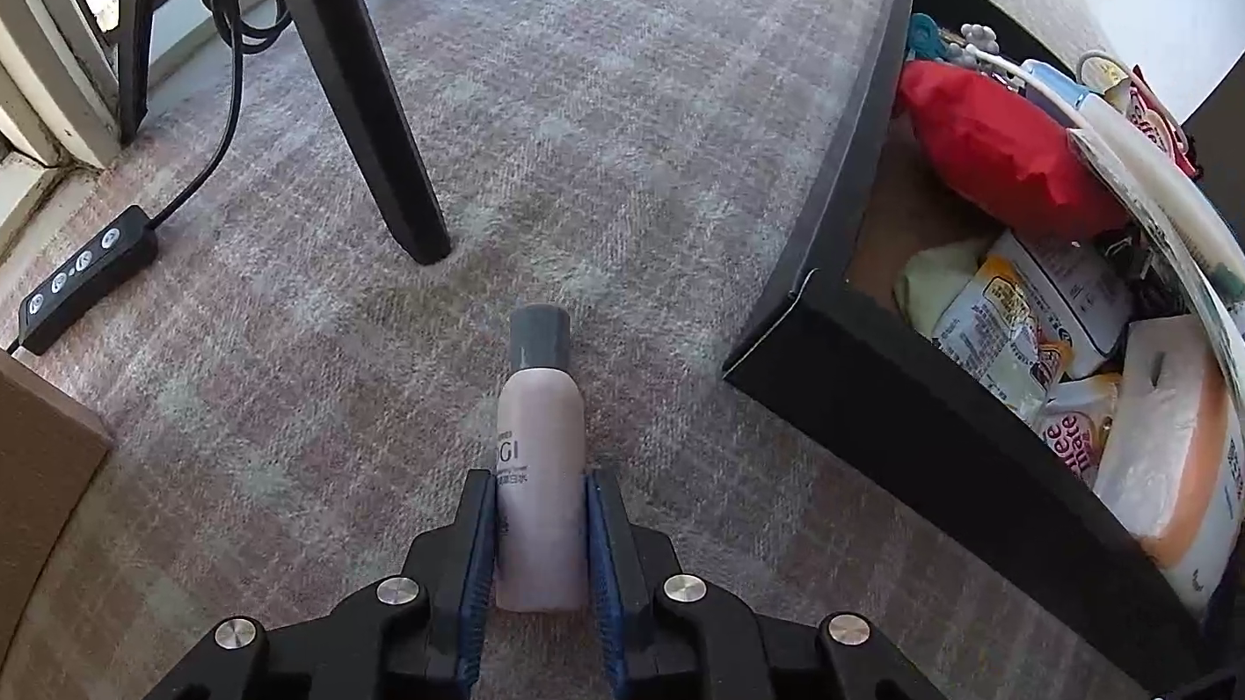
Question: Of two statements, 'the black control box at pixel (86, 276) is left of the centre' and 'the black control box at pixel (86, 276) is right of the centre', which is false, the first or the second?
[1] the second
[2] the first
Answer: 1

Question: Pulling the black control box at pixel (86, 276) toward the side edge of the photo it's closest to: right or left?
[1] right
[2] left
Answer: 2

